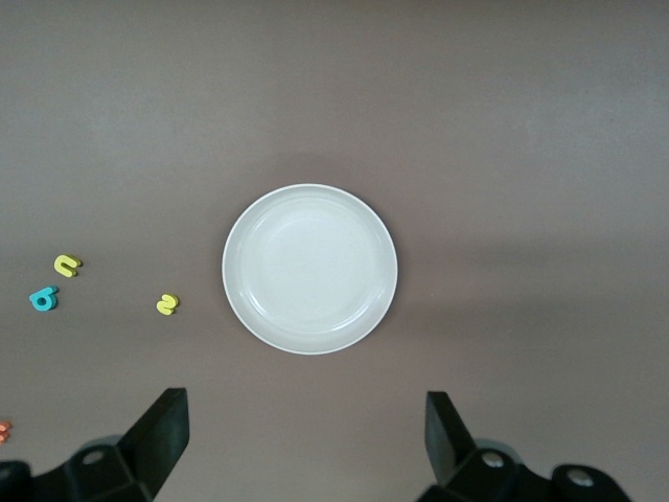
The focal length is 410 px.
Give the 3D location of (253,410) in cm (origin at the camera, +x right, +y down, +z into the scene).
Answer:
(-10.8, 20.3, 51.9)

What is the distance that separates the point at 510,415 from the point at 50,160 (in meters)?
0.638

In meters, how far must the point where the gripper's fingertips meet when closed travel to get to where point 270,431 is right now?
0.407

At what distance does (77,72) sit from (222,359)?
368mm

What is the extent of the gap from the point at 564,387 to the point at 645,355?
0.343 feet

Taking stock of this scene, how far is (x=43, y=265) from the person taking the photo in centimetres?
48.6

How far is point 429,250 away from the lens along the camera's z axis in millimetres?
476

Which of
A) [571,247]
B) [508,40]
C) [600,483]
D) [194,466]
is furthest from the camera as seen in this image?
[194,466]

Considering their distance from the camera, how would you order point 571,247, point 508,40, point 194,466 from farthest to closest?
point 194,466 > point 571,247 > point 508,40

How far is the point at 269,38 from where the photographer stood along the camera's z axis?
1.429ft

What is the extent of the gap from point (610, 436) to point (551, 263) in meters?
0.249

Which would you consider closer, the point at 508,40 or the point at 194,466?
the point at 508,40

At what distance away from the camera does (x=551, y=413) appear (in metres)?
0.512

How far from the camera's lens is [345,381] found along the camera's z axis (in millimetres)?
509

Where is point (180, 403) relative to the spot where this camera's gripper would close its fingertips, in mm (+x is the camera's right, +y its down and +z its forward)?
(-45, -6, -20)

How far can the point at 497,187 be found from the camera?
462 millimetres

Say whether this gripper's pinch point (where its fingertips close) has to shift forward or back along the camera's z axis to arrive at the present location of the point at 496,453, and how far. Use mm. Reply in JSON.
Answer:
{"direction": "back", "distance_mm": 59}

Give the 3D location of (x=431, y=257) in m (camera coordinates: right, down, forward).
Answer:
(0.111, 0.006, 0.478)

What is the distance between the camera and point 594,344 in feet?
1.623

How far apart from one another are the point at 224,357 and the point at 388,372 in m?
0.206

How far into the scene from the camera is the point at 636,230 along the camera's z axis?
468mm

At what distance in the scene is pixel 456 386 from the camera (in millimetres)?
508

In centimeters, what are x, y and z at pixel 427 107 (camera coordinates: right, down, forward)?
(9.9, -16.1, 44.6)

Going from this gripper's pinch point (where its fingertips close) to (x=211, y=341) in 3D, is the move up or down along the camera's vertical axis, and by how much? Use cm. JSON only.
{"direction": "down", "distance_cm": 5.1}

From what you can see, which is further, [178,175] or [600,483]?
[178,175]

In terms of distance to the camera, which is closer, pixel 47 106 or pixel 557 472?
pixel 557 472

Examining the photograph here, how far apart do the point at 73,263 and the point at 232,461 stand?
0.323m
